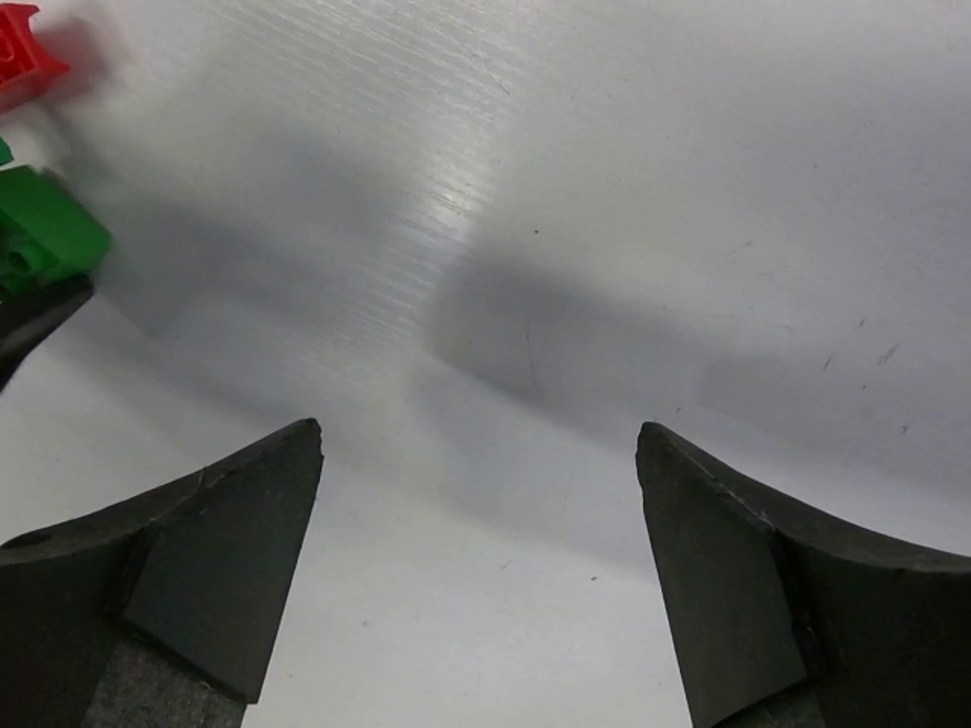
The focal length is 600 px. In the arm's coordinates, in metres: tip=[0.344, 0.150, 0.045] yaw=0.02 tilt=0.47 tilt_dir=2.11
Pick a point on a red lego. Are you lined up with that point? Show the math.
Red lego: at (26, 52)
Spot straight below the gripper: (507, 375)
Error right in the image ~ -0.120 m
Error up in the image ~ 0.087 m
Image right, in the arm's axes = (cos(yaw), sin(yaw)) = (cos(0.02), sin(0.02)) = (1.000, 0.020)
Image up, in the arm's axes = (-sin(yaw), cos(yaw)) = (-0.020, 1.000)
Move = error right * image right + error up * image up = -0.120 * (1.000, 0.020) + 0.087 * (-0.020, 1.000) = (-0.122, 0.085) m
Goal = tip + move = (0.344, 0.150) + (-0.122, 0.085) = (0.222, 0.235) m
Length of the move = sqrt((-0.122)**2 + 0.085**2) = 0.149 m
Lined up (within 0.02 m)? 0.149 >= 0.02, so no
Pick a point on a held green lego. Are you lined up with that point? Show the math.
Held green lego: at (49, 228)
Spot straight below the gripper: (507, 375)
Error right in the image ~ -0.133 m
Error up in the image ~ 0.043 m
Image right, in the arm's axes = (cos(yaw), sin(yaw)) = (cos(0.02), sin(0.02)) = (1.000, 0.020)
Image up, in the arm's axes = (-sin(yaw), cos(yaw)) = (-0.020, 1.000)
Move = error right * image right + error up * image up = -0.133 * (1.000, 0.020) + 0.043 * (-0.020, 1.000) = (-0.134, 0.040) m
Goal = tip + move = (0.344, 0.150) + (-0.134, 0.040) = (0.210, 0.190) m
Length of the move = sqrt((-0.134)**2 + 0.040**2) = 0.140 m
Lined up (within 0.02 m)? 0.140 >= 0.02, so no
